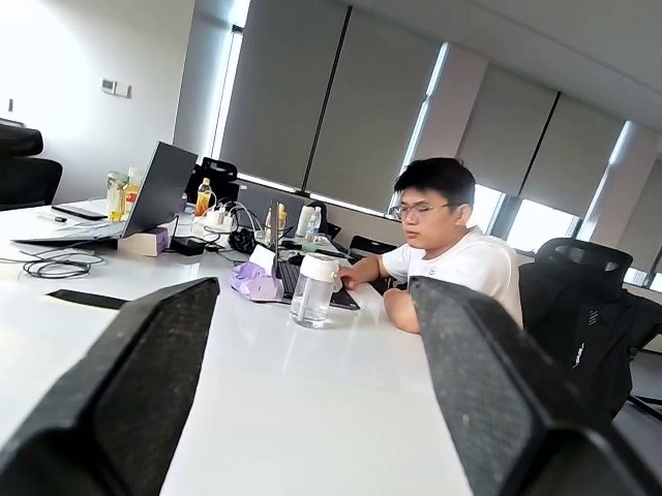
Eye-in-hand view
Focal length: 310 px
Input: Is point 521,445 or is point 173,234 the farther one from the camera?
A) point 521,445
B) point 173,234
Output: B
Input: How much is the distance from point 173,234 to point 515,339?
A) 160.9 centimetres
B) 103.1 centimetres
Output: B
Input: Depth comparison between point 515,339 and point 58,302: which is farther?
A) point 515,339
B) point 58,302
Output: B
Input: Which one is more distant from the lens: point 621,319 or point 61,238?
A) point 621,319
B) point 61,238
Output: A
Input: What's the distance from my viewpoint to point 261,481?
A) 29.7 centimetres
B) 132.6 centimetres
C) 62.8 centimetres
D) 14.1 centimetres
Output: A
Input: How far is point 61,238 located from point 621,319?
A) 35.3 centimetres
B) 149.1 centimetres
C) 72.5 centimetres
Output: B
